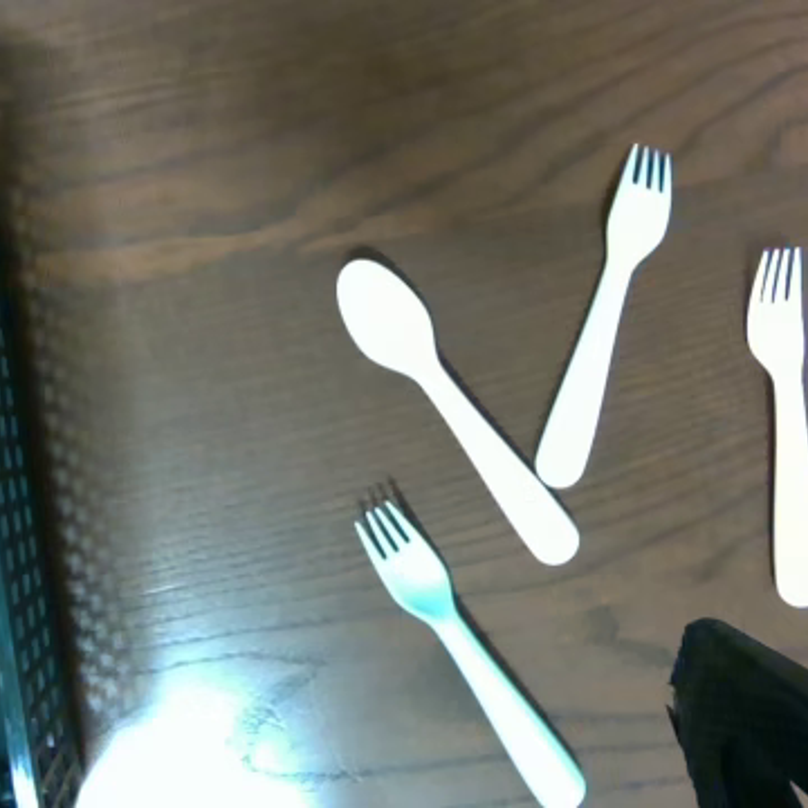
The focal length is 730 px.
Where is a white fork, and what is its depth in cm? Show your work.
Position in the image: (638, 216)
Opposite edges: (556, 488), (658, 151)
Size in the image = √((658 - 556)² + (488 - 151)²) = 352 px
Actual size ≈ 15.9 cm
Depth = focal length · actual size / size in the image = 730 · 15.9 / 352 = 33.0 cm
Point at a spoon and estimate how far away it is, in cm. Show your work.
Position in the image: (384, 313)
Opposite edges: (344, 270), (577, 545)
Size in the image = √((577 - 344)² + (545 - 270)²) = 360 px
Actual size ≈ 15.7 cm
Depth = focal length · actual size / size in the image = 730 · 15.7 / 360 = 31.8 cm
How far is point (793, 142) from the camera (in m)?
0.334
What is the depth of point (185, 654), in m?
0.316
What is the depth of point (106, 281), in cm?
31.8
